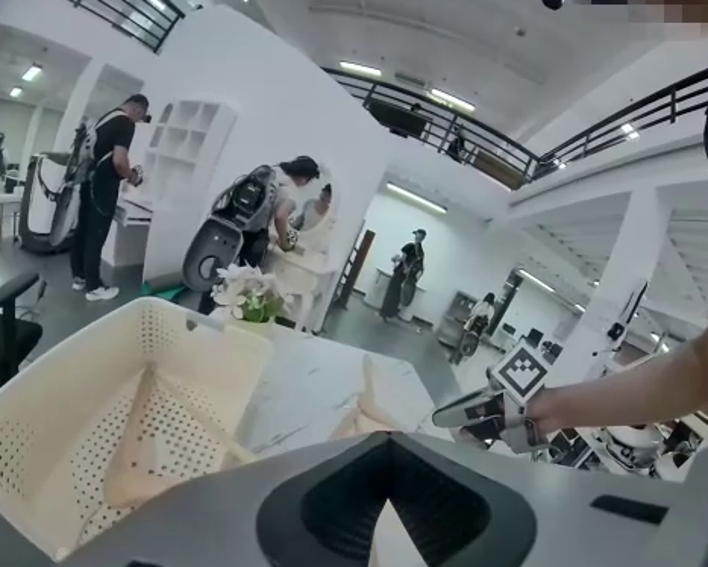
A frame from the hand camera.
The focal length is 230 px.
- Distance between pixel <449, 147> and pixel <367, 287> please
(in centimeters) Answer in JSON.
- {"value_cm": 289.5}
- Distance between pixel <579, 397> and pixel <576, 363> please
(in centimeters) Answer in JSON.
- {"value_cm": 140.0}
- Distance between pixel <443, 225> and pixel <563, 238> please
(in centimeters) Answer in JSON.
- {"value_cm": 216.1}
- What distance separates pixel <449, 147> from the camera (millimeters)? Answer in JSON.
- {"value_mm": 3352}
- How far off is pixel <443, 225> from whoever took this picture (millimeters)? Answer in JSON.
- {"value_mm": 4249}
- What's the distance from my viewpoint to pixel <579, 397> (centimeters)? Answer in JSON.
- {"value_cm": 20.1}
